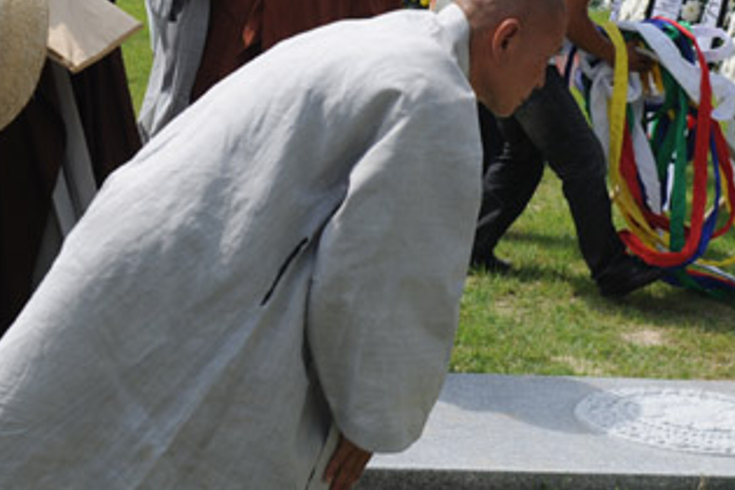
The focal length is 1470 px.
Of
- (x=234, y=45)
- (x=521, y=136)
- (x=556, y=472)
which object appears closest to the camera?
(x=556, y=472)

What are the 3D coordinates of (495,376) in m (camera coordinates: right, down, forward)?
(0.43, 0.44, 4.89)

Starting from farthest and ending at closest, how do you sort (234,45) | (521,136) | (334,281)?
(521,136), (234,45), (334,281)

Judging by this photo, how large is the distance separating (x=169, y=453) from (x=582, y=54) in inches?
201

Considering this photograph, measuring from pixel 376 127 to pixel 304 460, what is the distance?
59 cm

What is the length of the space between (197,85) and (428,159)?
2652 mm

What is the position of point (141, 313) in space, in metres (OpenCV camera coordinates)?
(-0.38, 0.11, 2.51)

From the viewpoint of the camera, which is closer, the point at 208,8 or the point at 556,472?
the point at 556,472

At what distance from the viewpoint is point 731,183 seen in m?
6.40

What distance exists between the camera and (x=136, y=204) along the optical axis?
2.55 m

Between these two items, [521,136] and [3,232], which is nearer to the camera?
[3,232]

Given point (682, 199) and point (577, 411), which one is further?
point (682, 199)

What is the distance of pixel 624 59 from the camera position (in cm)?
613

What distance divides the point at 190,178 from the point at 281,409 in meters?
0.42

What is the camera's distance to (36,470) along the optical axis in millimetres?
2544

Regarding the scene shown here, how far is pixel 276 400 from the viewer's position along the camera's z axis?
8.17ft

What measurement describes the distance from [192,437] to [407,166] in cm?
59

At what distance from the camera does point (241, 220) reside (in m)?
2.47

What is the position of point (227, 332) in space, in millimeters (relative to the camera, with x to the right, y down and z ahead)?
(-233, 146, 2486)

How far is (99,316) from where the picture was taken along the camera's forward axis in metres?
2.52

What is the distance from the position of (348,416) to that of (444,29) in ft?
2.25

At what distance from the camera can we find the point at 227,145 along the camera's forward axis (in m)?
2.52

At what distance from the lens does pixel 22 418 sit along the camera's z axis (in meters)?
2.54
